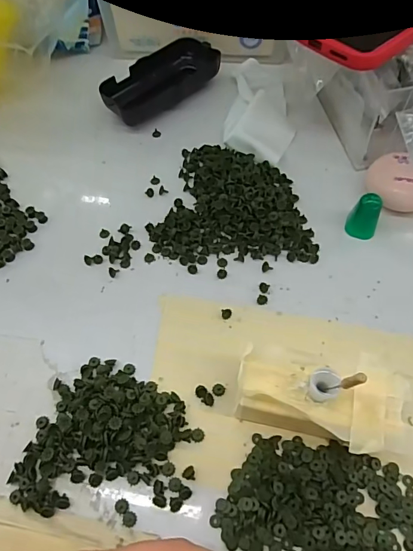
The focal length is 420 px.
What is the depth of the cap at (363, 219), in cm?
28.7
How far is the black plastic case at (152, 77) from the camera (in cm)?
38.1
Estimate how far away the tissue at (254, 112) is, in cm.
35.9
